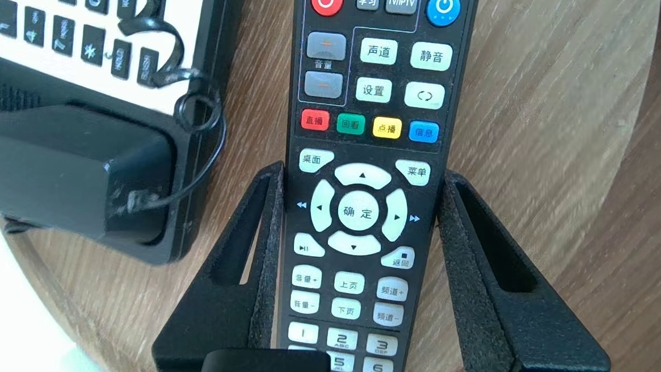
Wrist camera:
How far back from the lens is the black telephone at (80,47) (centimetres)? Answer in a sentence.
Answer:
Along the camera's viewing axis, the black telephone at (80,47) is 15.6 cm out.
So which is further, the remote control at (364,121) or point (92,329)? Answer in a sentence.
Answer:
Measured from the camera, the farther of the remote control at (364,121) and point (92,329) is point (92,329).
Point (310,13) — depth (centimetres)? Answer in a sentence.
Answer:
The camera sees point (310,13) at a depth of 10.8 cm.
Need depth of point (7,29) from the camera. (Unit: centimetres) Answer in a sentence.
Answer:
Seen from the camera, point (7,29) lies at a depth of 16.2 cm.
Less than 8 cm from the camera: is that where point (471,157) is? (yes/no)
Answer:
No
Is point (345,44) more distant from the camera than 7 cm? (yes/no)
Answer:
Yes
